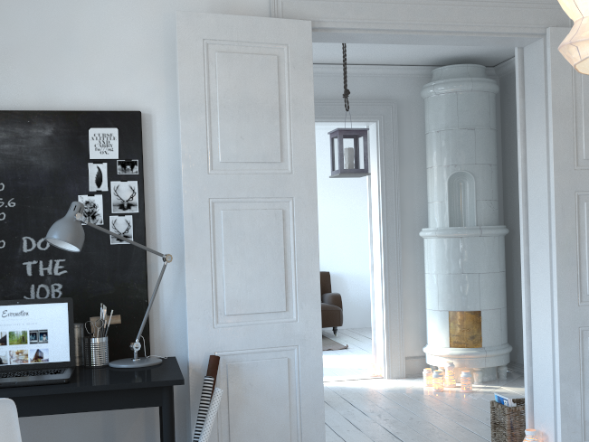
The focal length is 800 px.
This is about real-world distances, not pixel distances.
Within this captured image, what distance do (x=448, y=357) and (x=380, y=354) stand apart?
0.73m

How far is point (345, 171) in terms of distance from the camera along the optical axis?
17.8 feet

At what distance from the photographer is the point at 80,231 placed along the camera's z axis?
3.29 m

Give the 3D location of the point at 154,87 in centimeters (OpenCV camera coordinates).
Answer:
(-67, -64, 387)

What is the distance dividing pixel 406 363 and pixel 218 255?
3899 mm

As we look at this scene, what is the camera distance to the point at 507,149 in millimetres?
7375

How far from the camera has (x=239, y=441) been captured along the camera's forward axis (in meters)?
3.75

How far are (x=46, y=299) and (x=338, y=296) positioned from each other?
7.26 m

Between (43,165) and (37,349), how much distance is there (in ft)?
2.83

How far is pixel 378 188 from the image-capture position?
7224mm

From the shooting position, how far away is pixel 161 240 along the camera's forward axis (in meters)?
3.85

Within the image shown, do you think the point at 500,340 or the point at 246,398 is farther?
the point at 500,340

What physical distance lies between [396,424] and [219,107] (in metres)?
2.72

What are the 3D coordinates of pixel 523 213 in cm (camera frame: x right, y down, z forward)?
(130, -4, 452)

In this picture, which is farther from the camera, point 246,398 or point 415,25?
point 415,25

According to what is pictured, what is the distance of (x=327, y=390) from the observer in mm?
6735

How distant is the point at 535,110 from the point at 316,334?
1743mm

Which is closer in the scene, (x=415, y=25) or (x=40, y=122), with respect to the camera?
(x=40, y=122)

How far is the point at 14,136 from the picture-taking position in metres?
3.68

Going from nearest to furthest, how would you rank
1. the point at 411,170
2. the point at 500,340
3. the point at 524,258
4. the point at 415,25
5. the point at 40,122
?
the point at 40,122
the point at 415,25
the point at 524,258
the point at 500,340
the point at 411,170

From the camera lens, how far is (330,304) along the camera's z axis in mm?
10410

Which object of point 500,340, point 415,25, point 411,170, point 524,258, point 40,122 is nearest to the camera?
point 40,122

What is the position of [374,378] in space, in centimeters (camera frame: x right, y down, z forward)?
(72, 142, 718)
